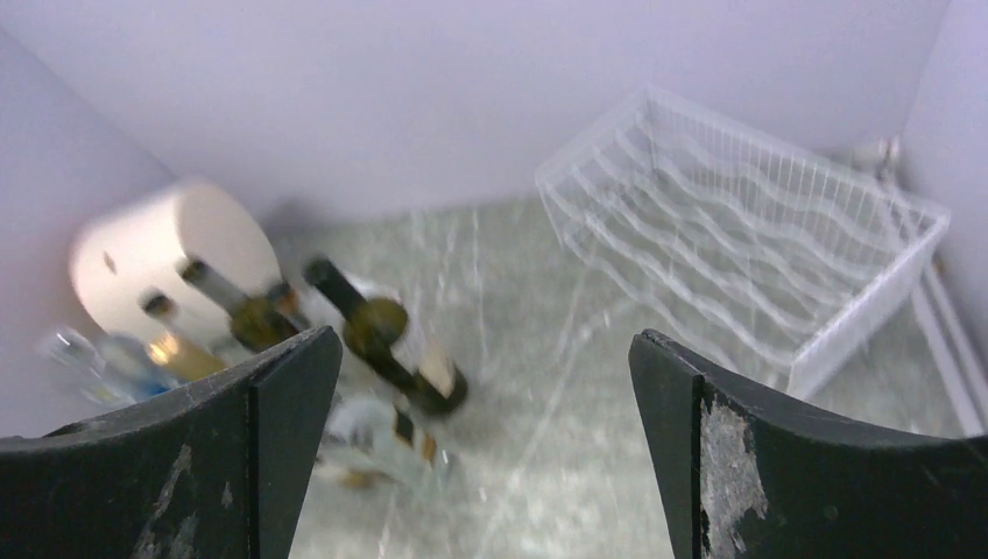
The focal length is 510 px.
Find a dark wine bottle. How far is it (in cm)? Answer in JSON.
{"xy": [386, 338], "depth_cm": 52.0}
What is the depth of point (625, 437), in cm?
57.2
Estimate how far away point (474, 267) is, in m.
0.796
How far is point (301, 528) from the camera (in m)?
0.636
